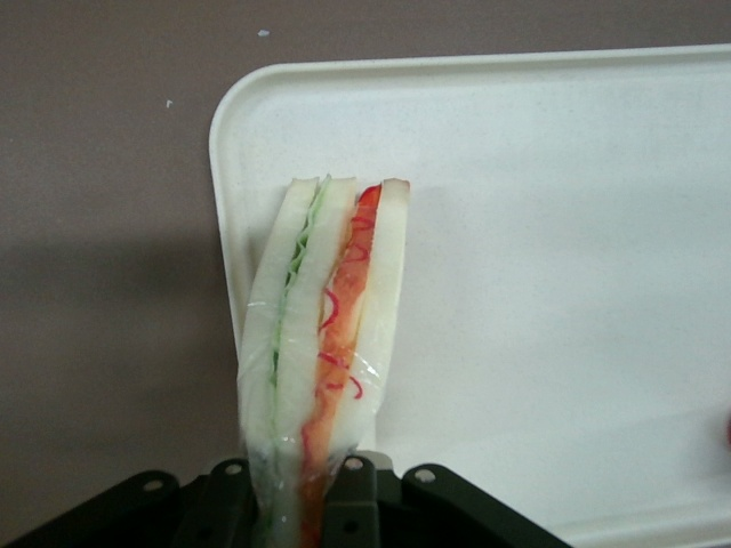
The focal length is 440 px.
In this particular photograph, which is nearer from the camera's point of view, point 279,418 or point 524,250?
point 279,418

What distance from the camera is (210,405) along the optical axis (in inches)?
8.56

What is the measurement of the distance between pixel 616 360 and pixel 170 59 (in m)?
0.262

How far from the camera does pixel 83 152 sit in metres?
0.193

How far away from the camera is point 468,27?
20.1 centimetres

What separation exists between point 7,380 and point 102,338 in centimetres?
4.7

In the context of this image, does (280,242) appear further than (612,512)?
No

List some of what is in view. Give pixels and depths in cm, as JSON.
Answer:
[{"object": "sandwich", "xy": [326, 344], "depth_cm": 13.1}]

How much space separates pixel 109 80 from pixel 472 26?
16.2 cm

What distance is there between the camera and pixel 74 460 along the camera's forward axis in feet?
0.703

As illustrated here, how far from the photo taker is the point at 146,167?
7.73 inches

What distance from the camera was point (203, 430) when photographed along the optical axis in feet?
0.719

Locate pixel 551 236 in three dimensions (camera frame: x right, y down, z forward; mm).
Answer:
(91, -21, 220)

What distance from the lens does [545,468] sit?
24.2 centimetres

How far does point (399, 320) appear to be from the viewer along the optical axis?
21.9 cm

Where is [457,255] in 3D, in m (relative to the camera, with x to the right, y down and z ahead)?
(0.043, -0.012, 0.216)

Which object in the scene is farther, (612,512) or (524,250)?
(612,512)

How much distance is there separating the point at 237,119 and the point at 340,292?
10.6cm
